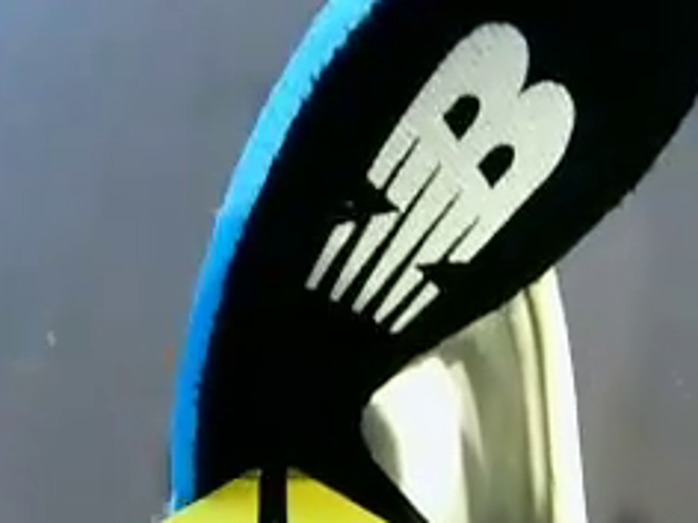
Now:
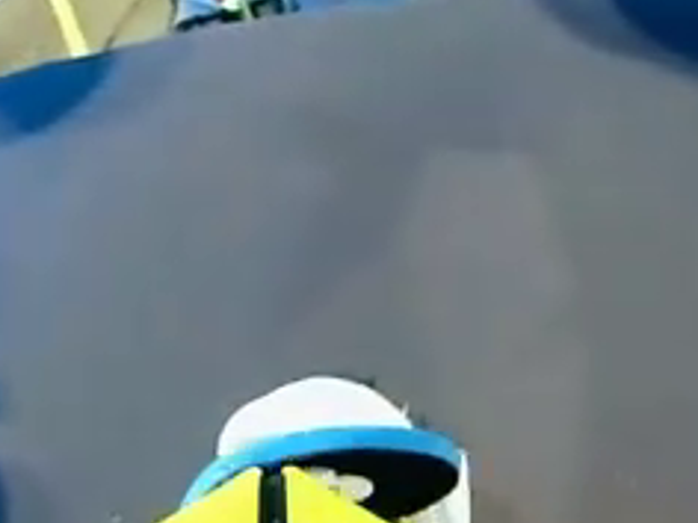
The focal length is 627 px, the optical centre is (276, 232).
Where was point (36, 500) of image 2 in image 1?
out of view
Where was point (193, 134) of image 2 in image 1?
out of view
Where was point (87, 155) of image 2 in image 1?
out of view
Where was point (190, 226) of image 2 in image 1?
[206, 15]
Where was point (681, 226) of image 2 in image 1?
out of view
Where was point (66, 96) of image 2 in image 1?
out of view
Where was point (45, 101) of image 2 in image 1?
out of view
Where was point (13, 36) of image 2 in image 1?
out of view
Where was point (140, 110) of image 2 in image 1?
out of view
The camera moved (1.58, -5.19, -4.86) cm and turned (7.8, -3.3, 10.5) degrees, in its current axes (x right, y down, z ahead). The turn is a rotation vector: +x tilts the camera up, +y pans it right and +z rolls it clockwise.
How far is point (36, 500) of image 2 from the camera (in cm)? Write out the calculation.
Same point in image 1: out of view, so can't triangulate
Depth by eye: about 27.3 cm
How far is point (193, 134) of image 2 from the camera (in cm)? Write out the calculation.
Same point in image 1: out of view, so can't triangulate
Depth by eye: about 36.5 cm
